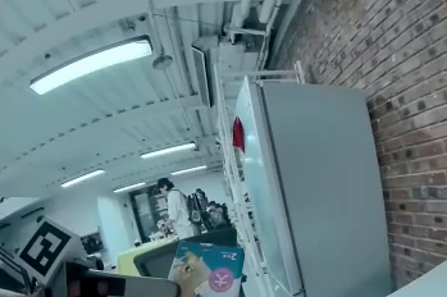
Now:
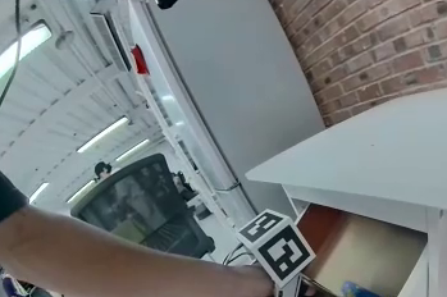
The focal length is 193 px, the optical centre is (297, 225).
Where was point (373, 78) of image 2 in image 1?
[446, 225]
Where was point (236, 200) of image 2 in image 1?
out of view
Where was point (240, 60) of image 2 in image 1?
[334, 176]
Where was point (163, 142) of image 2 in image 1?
[217, 172]
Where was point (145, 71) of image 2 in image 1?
[240, 145]
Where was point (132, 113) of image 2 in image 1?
[200, 140]
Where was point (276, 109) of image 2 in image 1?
[352, 227]
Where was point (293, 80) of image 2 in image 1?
[373, 200]
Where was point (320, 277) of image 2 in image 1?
out of view
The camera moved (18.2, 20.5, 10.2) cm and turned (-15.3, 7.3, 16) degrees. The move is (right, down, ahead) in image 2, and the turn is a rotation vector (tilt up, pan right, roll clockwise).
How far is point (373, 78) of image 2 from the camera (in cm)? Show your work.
In image 1: (446, 225)
Lens distortion: too large to triangulate
Estimated depth ~ 58.4 cm
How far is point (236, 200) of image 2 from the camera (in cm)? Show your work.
In image 1: out of view, so can't triangulate
Estimated depth ~ 70.5 cm
